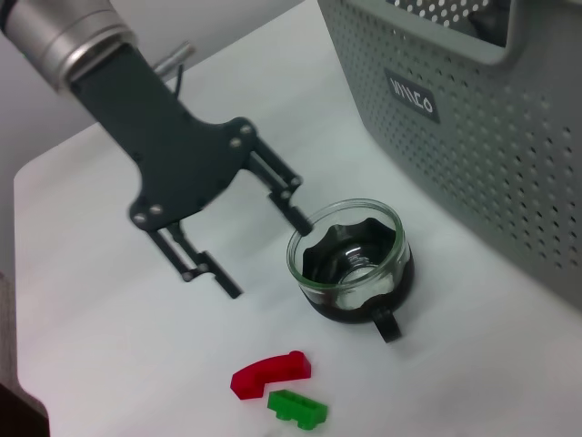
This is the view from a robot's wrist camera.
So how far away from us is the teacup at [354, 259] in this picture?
around 38.1 centimetres
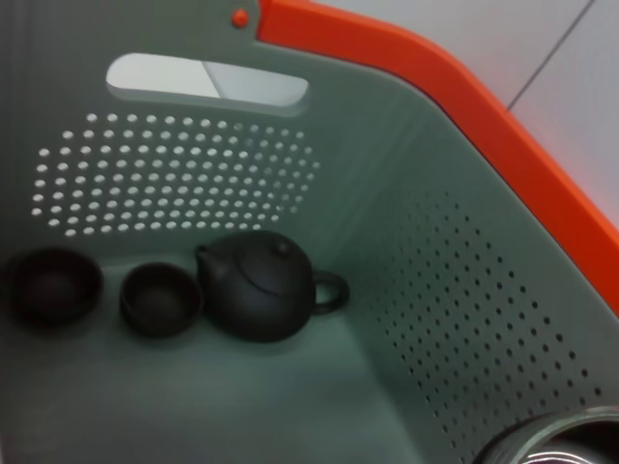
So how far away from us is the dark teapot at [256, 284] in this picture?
around 35.0 centimetres
